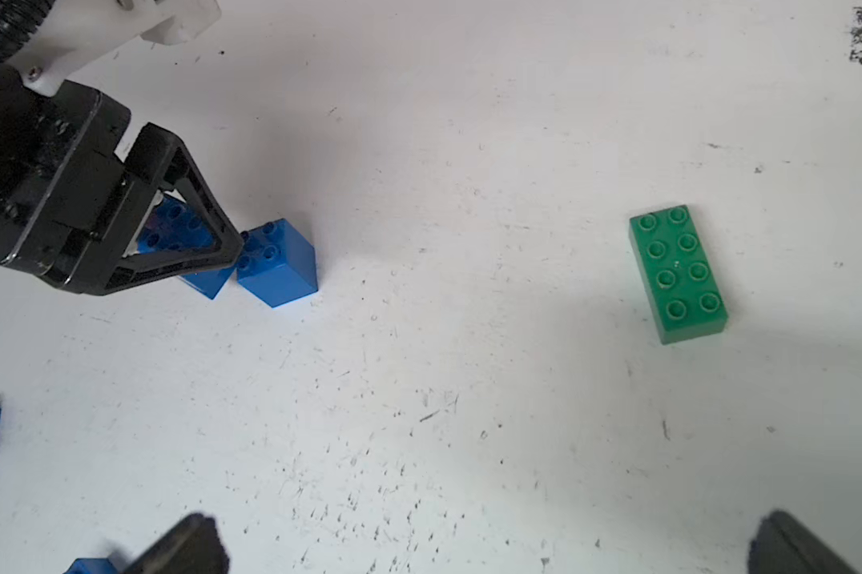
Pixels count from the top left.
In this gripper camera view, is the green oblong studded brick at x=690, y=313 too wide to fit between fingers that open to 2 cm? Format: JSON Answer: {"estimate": true}
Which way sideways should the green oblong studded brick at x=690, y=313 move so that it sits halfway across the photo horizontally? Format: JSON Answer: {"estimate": "left"}
